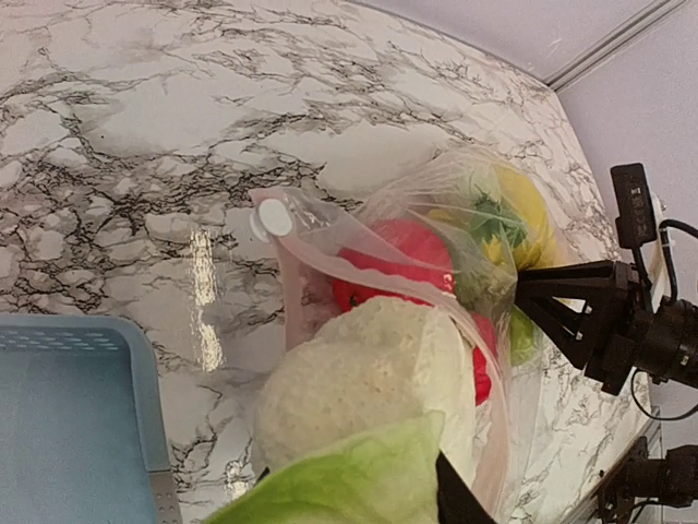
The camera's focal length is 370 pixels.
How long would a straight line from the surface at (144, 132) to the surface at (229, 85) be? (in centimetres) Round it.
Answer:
~9 centimetres.
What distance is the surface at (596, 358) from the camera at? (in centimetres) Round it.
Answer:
~21 centimetres.
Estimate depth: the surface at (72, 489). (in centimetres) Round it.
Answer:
~15 centimetres.
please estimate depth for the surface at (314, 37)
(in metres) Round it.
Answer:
~0.35 metres.
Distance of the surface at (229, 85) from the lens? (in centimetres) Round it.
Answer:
~29 centimetres.
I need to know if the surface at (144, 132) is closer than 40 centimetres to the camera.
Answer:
Yes.
